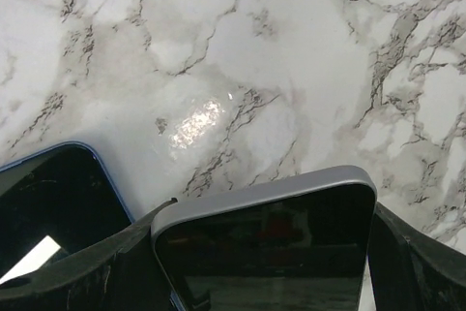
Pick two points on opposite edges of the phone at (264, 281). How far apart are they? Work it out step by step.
Actual span ~ 6.9 cm
Edges: (175, 302), (365, 259)
Apparent span = sqrt((365 - 175)**2 + (302 - 259)**2) = 195 px
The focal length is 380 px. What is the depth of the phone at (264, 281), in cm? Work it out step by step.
Distance = focal length * actual span / apparent span = 380 * 6.9 / 195 = 13.4 cm
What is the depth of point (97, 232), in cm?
17.5
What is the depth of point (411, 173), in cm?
24.8
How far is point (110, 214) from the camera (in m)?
0.176
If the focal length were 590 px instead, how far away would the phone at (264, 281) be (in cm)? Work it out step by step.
Distance = focal length * actual span / apparent span = 590 * 6.9 / 195 = 20.9 cm
